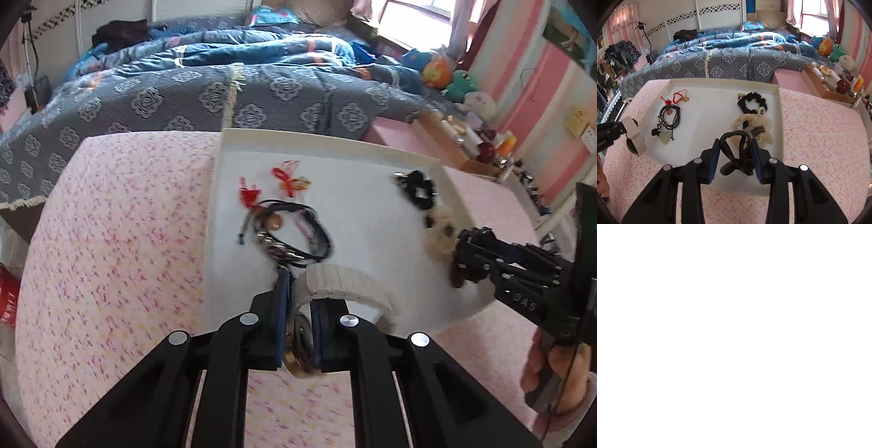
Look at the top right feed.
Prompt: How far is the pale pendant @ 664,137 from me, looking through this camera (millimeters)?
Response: 202 mm.

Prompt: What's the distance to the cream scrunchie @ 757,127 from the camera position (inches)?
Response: 8 in.

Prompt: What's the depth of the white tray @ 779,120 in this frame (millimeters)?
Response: 196 mm.

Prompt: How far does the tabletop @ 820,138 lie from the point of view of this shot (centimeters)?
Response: 18 cm.

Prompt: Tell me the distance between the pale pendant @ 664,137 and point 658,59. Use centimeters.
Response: 166 cm.

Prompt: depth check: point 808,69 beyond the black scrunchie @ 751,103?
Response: Yes.

